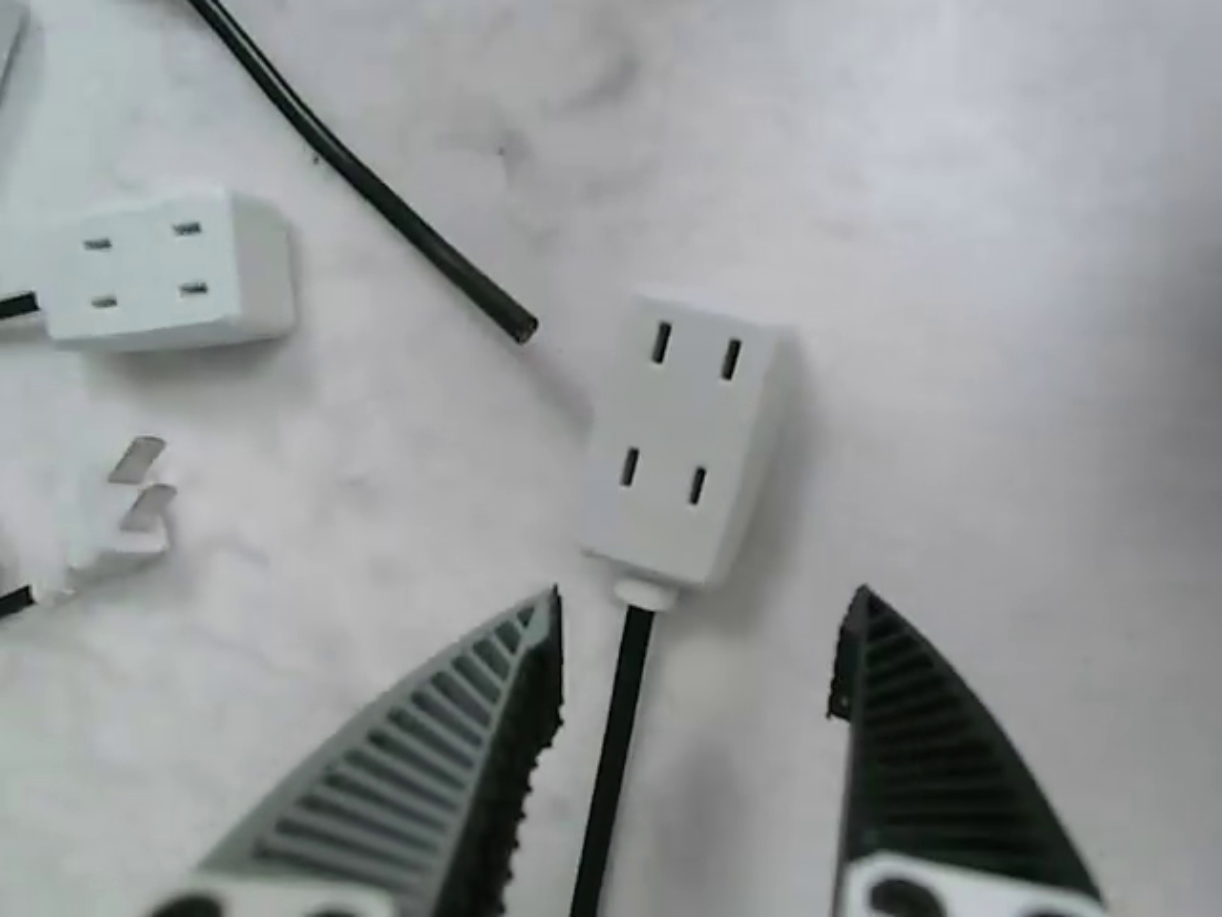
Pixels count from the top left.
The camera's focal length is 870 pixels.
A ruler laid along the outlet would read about 0.045 m.
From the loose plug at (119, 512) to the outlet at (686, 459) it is 0.111 m.
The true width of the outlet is 0.030 m.
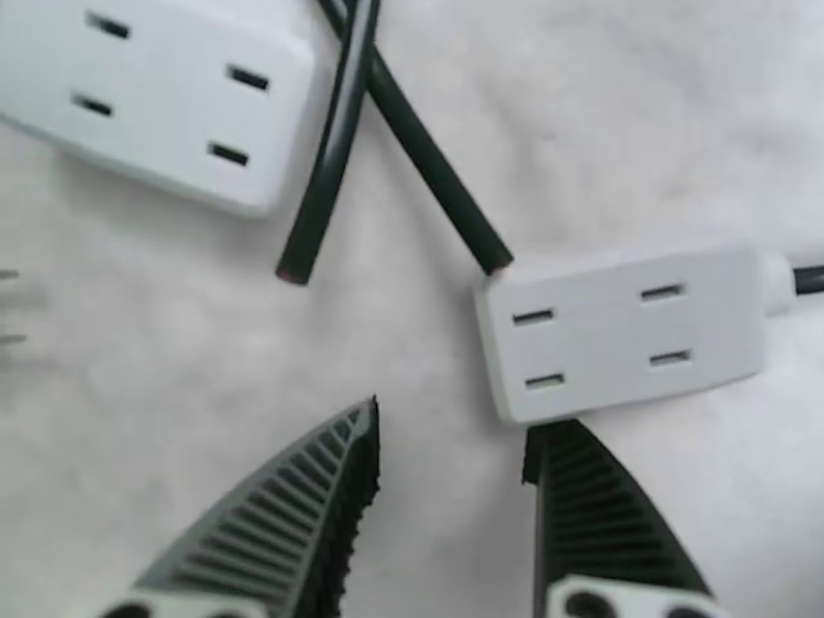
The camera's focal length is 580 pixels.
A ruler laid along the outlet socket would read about 0.058 m.
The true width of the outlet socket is 0.029 m.
